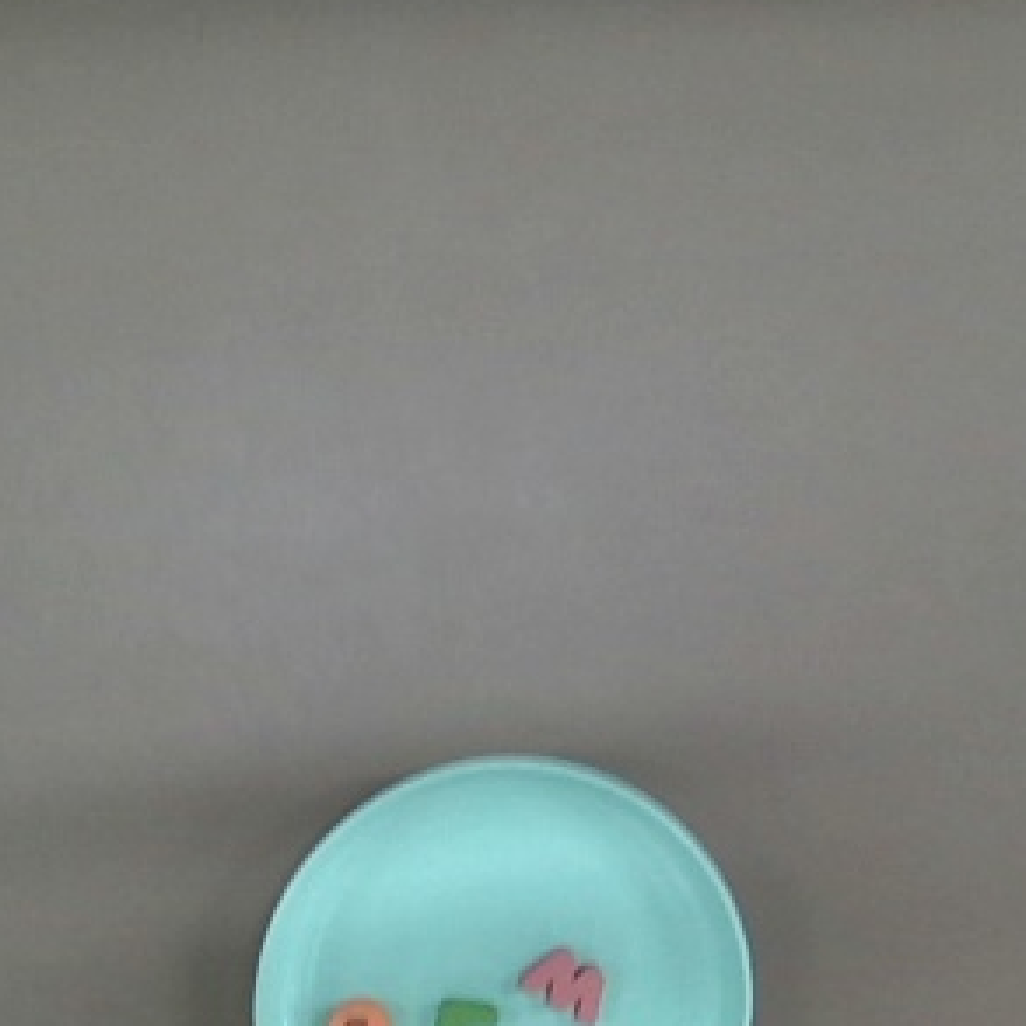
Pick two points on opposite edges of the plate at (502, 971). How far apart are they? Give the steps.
Physical size ≈ 19.8 cm
Edge pixels: (257, 1003), (751, 1003)
Size in pixels = 751 - 257 = 494 px
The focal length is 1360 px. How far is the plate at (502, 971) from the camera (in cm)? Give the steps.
Distance from the camera = focal length × physical size / size in pixels = 1360 × 19.8 / 494 = 54.5 cm
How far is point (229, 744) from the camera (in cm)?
55.2
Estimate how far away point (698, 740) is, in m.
0.567
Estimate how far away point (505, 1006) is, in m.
0.560
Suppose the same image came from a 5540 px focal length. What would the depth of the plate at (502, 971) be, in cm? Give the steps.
Distance from the camera = focal length × physical size / size in pixels = 5540 × 19.8 / 494 = 222.0 cm
